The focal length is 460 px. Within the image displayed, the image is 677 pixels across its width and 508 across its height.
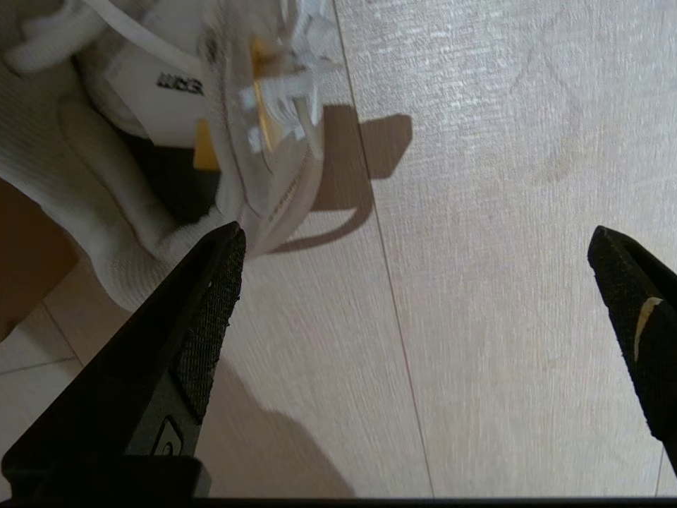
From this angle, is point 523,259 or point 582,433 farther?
point 582,433

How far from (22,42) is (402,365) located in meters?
0.256

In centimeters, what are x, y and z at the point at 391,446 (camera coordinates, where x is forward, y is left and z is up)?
(34.0, -4.1, -14.6)

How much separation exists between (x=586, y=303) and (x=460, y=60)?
17.9cm

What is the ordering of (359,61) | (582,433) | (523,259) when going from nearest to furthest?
(359,61) < (523,259) < (582,433)

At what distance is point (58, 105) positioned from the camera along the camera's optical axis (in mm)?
135

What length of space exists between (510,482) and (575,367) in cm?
12.4

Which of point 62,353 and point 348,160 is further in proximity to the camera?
point 62,353

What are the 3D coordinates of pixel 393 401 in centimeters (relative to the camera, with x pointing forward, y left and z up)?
(31.9, -3.9, -10.5)

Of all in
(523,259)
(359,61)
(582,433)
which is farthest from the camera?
(582,433)

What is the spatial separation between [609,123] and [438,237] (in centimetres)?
11.2

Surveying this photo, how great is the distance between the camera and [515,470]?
35.7cm

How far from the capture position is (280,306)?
28.2cm

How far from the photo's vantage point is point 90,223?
14.2 cm

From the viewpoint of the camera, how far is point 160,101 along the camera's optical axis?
0.152m

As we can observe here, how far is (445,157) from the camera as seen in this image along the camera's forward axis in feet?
0.793

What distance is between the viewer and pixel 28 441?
66 mm

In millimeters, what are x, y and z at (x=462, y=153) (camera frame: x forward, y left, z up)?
(241, -68, 54)

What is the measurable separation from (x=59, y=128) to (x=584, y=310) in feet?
0.969

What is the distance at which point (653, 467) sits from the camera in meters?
0.361

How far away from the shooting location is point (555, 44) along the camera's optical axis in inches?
8.51

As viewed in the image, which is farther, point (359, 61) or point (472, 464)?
point (472, 464)

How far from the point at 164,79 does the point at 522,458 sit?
362mm
